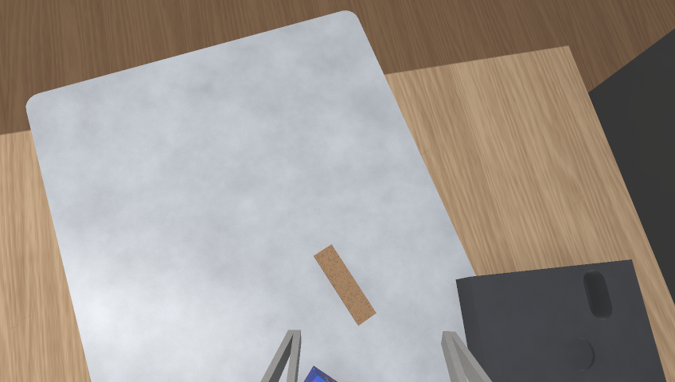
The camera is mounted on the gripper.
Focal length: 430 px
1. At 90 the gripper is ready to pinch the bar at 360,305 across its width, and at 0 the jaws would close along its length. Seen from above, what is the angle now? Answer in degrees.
56°
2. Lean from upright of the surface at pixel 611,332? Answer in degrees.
90°
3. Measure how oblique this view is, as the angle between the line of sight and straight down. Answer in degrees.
17°
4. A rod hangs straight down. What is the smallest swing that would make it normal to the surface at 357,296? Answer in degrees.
0°
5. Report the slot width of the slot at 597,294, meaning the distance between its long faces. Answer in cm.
2.2 centimetres
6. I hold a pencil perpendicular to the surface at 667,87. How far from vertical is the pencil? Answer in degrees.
90°
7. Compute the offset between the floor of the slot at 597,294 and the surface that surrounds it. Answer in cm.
2.7 centimetres
